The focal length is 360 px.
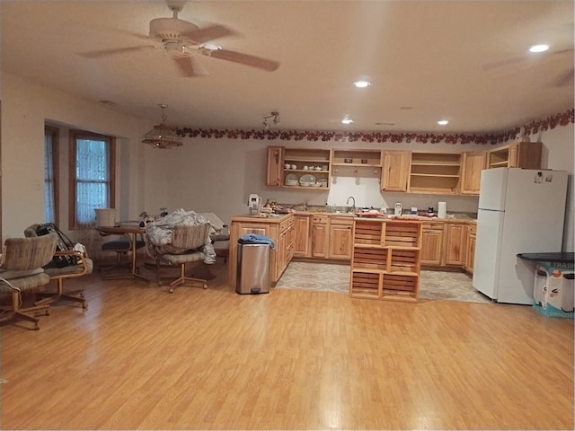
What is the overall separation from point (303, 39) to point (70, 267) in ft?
10.6

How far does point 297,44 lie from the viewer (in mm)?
2816

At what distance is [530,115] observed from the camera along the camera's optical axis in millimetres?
4906

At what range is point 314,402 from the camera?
2279 mm

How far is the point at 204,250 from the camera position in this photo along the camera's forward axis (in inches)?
189

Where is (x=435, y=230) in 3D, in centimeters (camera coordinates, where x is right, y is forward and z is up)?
(258, 635, -26)

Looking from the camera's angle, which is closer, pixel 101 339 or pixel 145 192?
pixel 101 339

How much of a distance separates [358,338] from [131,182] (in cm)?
482

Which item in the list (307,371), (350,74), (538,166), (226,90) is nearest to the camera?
(307,371)

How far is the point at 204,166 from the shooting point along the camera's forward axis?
7270mm

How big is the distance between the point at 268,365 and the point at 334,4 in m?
2.50

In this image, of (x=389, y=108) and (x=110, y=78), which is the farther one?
(x=389, y=108)

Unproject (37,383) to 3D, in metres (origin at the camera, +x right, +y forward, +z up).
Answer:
(-1.63, 2.38, -1.10)

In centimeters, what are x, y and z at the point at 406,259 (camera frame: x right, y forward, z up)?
(152, 465, -57)

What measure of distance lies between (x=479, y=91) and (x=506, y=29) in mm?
1559

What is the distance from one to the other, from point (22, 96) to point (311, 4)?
12.0ft

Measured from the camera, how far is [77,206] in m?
5.90

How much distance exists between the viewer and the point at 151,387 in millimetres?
2383

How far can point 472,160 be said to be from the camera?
6.42 metres

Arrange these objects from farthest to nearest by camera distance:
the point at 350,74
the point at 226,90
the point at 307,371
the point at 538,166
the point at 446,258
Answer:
the point at 446,258 → the point at 538,166 → the point at 226,90 → the point at 350,74 → the point at 307,371

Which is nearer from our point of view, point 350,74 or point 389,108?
point 350,74

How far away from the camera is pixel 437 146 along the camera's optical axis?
677cm

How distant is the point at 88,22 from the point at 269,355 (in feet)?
9.21
